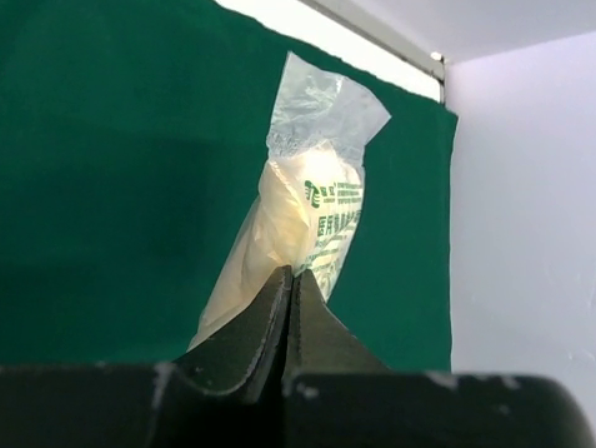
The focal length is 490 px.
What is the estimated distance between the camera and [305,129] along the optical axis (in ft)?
0.510

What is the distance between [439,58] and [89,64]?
0.480m

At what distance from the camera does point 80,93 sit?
9.04 inches

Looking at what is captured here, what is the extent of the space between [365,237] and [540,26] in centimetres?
31.4

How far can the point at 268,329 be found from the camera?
95mm

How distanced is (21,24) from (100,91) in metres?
0.042

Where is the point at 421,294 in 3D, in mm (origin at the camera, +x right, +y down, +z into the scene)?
(128, 73, 505)

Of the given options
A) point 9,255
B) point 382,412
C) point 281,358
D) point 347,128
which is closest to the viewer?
point 382,412

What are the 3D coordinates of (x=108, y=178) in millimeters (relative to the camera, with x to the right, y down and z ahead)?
(-92, -22, 240)

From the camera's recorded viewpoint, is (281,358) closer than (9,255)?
Yes

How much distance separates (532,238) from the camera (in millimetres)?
571

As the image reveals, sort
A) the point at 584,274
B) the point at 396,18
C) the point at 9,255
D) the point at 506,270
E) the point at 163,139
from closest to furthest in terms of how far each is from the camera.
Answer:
the point at 9,255 → the point at 163,139 → the point at 396,18 → the point at 584,274 → the point at 506,270

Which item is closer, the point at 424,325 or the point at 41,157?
the point at 41,157

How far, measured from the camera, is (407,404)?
31 mm

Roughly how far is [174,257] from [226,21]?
0.485 ft

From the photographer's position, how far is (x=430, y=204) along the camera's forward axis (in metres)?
0.527

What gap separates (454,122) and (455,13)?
0.151m

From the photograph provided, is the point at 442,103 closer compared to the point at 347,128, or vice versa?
the point at 347,128

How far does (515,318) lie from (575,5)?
13.71 inches

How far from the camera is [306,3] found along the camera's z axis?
384 millimetres

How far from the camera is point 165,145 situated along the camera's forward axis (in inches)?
10.46

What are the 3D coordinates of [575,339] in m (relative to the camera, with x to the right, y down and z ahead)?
(0.315, 0.131, 0.543)

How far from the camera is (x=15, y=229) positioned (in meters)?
0.207
